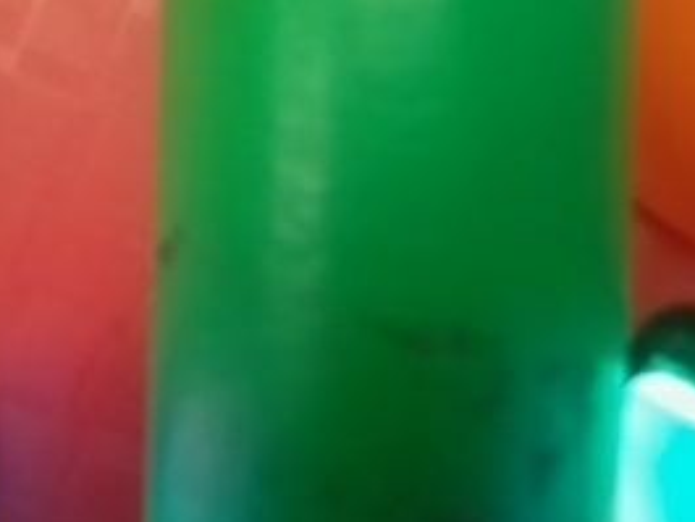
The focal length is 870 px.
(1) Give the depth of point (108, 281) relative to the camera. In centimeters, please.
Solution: 8.3
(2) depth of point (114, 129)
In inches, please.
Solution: 3.2
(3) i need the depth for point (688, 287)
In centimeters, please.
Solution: 8.2
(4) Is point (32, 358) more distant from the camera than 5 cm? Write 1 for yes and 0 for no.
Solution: 1
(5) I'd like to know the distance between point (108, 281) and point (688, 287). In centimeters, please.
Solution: 5.4
